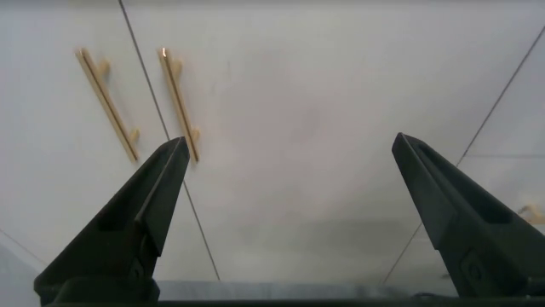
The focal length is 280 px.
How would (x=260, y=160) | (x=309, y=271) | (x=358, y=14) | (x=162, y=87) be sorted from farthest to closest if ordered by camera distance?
(x=309, y=271) > (x=260, y=160) > (x=162, y=87) > (x=358, y=14)

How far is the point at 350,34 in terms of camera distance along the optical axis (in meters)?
0.24

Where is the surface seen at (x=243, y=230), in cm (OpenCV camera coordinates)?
(-5.2, 13.5, 50.4)

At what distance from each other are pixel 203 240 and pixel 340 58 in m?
0.42

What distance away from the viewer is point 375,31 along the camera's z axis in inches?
9.41

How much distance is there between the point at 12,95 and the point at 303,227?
0.43 m

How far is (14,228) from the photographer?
527 millimetres

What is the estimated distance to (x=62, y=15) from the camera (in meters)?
0.23

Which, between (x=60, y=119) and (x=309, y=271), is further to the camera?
(x=309, y=271)

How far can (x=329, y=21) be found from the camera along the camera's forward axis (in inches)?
9.21

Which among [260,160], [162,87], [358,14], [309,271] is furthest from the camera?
[309,271]

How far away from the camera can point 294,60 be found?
0.26 meters

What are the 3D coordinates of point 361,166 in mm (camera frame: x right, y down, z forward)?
(120, 13, 367)

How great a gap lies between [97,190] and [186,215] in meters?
0.14

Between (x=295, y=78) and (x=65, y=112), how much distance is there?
268 millimetres

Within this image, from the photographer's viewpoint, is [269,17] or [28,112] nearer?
[269,17]

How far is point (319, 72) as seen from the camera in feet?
0.88

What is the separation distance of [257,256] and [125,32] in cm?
47.8

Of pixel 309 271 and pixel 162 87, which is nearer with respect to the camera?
pixel 162 87

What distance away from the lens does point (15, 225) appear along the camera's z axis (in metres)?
0.52

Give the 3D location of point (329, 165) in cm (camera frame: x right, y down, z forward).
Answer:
(7.8, 1.1, 36.6)

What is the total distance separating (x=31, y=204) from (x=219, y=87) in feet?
1.39

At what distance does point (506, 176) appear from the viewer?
0.38 meters
